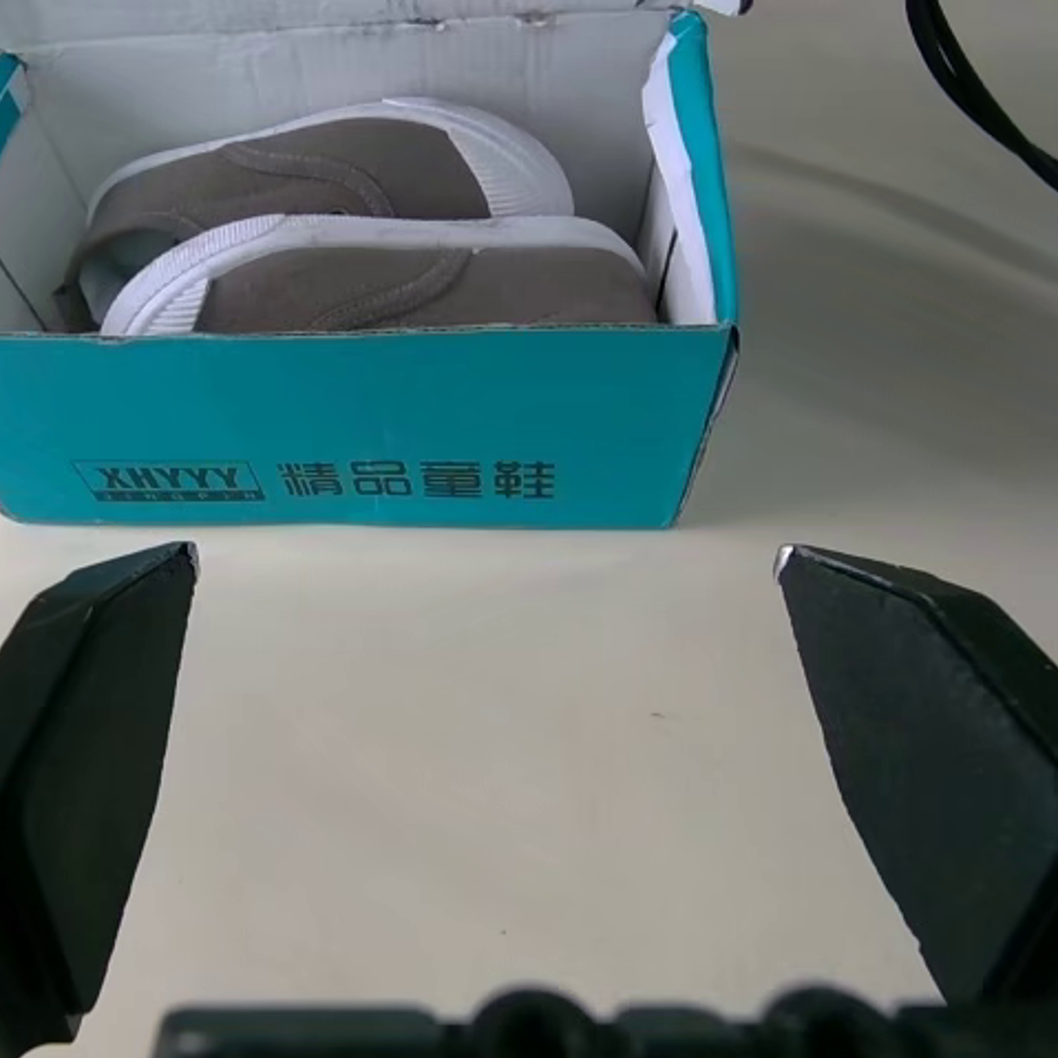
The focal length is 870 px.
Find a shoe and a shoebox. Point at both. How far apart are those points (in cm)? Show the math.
Shoe: at (263, 274), depth ≈ 23.6 cm
Shoebox: at (464, 425), depth ≈ 21.8 cm
Offset across the image ≈ 6.9 cm
Depth offset = 23.6 - 21.8 = 1.8 cm
Straight-line distance = sqrt(offset across the image^2 + depth offset^2) = sqrt(6.9^2 + 1.8^2) = 7.1 cm
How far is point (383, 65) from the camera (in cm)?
27.6
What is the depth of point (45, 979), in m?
0.068
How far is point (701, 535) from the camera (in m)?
0.255
